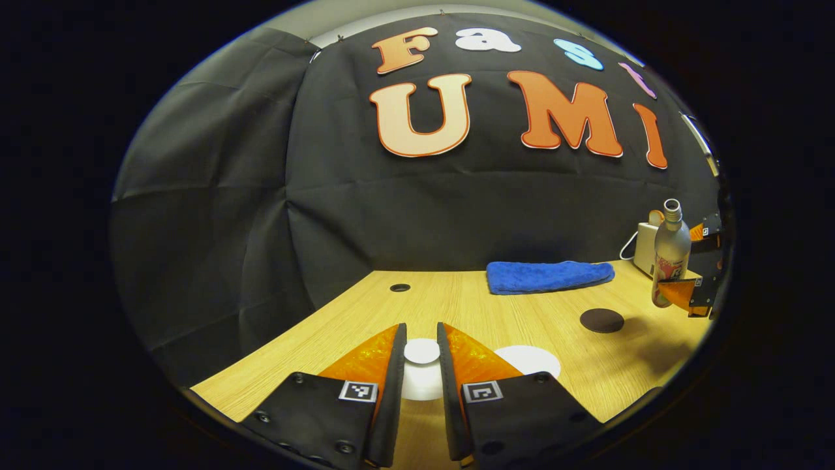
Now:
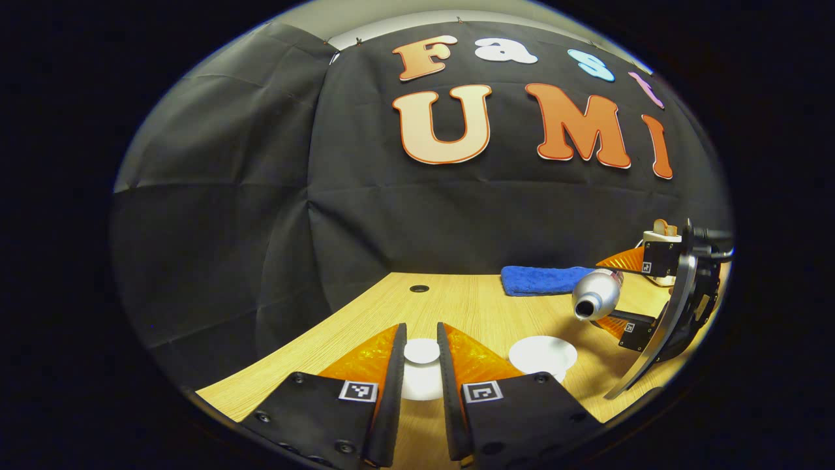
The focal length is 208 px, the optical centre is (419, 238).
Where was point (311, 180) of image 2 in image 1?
[289, 179]
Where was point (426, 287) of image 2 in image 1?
[407, 286]
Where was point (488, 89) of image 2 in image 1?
[467, 77]
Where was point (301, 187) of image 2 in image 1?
[279, 186]
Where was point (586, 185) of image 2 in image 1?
[575, 174]
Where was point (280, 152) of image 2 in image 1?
[257, 152]
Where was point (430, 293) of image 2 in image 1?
[411, 292]
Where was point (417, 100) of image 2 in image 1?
[394, 93]
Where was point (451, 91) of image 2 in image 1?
[429, 82]
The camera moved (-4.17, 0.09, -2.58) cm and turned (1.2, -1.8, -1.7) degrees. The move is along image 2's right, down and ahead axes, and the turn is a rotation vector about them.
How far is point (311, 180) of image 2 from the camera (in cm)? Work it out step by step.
Match in image 1: (289, 179)
Lens distortion: too large to triangulate
Estimated depth ≈ 63.1 cm
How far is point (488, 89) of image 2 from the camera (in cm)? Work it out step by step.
Match in image 1: (467, 77)
Lens distortion: too large to triangulate
Estimated depth ≈ 48.1 cm
